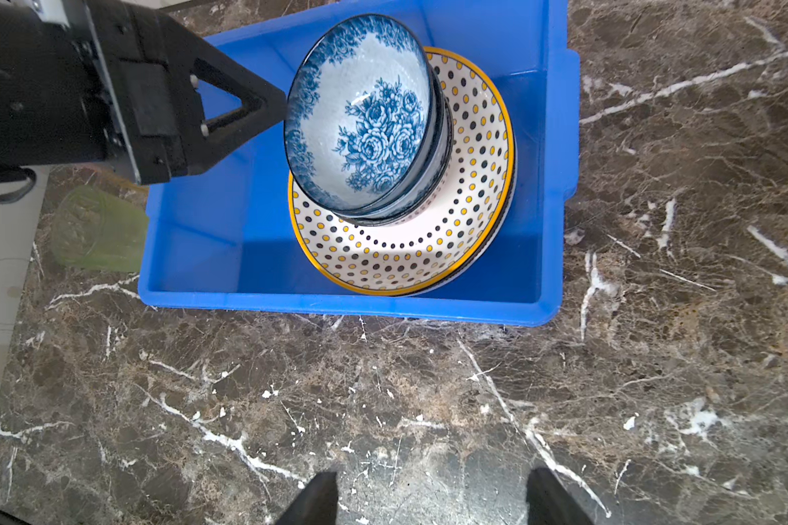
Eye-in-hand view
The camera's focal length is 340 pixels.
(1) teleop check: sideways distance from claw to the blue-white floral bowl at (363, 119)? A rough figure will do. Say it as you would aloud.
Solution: five centimetres to the left
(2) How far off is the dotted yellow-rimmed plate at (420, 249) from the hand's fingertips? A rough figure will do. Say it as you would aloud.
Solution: twenty-two centimetres
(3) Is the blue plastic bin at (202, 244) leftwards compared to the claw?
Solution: yes
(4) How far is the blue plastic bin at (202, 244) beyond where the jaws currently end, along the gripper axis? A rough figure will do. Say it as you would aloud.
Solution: twenty-seven centimetres
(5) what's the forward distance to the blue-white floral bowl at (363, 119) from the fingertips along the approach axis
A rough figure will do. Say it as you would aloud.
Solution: twenty-four centimetres
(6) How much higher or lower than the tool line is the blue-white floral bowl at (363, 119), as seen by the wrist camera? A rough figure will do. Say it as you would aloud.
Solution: nine centimetres up
